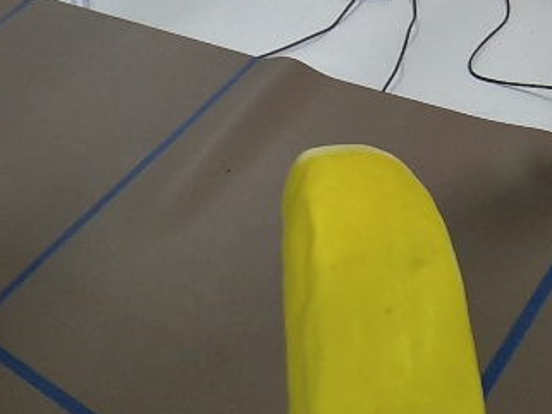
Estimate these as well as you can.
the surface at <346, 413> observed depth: 4.9 inches
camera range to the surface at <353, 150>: 6.3 inches
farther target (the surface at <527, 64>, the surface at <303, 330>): The surface at <527, 64>
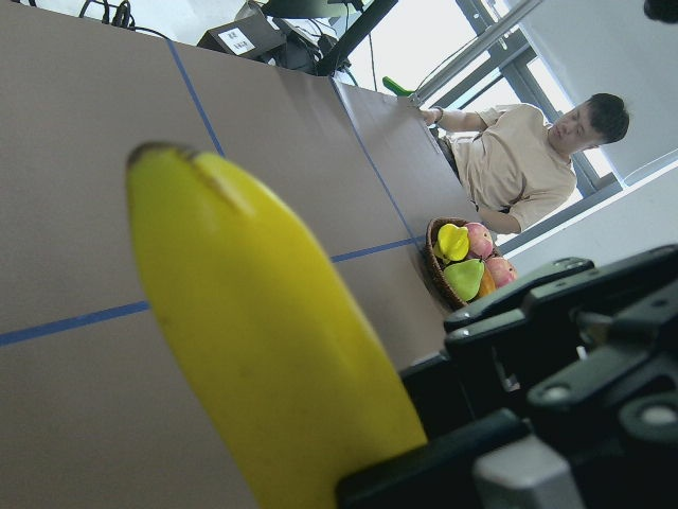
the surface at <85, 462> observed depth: 15.7 inches
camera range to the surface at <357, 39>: 44.7 inches
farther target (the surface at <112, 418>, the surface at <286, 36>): The surface at <286, 36>
